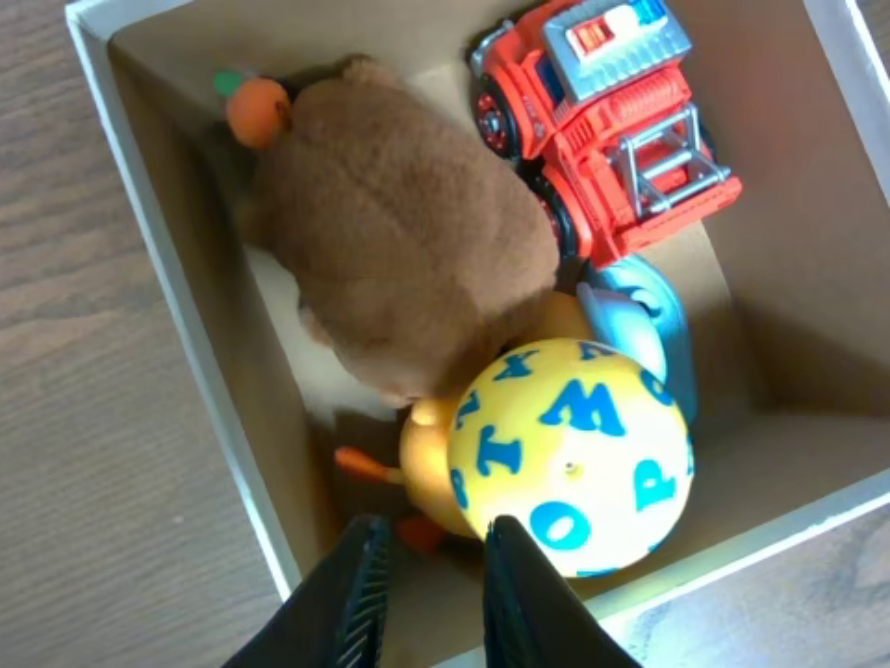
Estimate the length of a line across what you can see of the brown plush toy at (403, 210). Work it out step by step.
True span ≈ 7.1 cm
Edges: (301, 308), (478, 139)
Span in the image = √((478 - 301)² + (308 - 139)²) = 245 px
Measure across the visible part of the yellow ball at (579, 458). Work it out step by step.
True span ≈ 5.8 cm
Edges: (460, 402), (683, 507)
Span in the image = √((683 - 460)² + (507 - 402)²) = 246 px
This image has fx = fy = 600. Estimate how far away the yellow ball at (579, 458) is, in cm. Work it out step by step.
Distance from the camera = focal length · true span / span in the image = 600 · 5.8 / 246 = 14.1 cm
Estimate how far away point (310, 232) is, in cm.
16.1
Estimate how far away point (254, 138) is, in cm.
19.4
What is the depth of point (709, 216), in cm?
23.9
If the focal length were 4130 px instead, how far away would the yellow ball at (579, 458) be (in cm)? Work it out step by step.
Distance from the camera = focal length · true span / span in the image = 4130 · 5.8 / 246 = 97.4 cm
